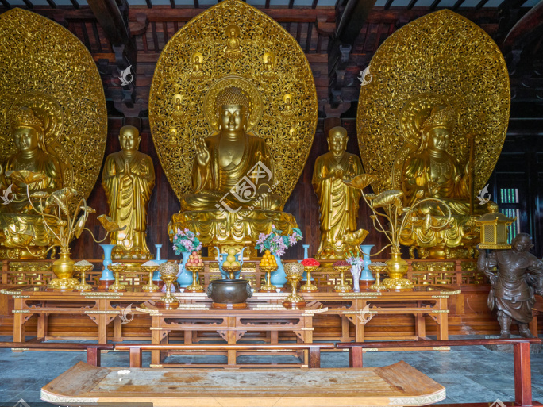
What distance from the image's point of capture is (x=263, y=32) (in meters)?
6.56

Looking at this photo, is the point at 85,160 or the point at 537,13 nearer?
the point at 537,13

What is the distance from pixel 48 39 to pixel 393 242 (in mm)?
4929

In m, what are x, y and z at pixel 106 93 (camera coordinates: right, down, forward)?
(-2.33, -1.56, 6.91)

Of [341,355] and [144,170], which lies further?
[144,170]

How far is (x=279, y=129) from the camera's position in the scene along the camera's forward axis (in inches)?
264

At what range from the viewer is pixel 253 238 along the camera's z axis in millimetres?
5912

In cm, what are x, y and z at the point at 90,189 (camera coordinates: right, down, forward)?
(-240, -19, 650)

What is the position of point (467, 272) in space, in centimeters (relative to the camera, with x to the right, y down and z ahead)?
(192, 68, 503)

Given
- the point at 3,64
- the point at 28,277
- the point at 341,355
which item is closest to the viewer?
the point at 341,355

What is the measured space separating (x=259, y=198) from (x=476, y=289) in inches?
105

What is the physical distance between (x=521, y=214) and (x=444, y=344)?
22.2 feet

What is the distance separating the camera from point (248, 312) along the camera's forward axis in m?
3.39

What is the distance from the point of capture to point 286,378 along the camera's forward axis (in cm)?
181

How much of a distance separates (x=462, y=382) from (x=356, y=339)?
1.05 metres

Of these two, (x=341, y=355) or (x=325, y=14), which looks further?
(x=325, y=14)

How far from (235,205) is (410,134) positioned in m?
2.50

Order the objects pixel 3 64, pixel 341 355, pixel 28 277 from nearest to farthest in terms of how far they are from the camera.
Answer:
pixel 341 355 < pixel 28 277 < pixel 3 64

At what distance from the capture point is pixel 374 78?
6571 millimetres

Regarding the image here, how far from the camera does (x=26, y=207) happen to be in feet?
19.1

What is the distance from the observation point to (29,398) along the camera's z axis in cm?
281

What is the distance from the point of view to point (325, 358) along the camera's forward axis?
393cm

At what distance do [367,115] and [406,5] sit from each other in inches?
61.2
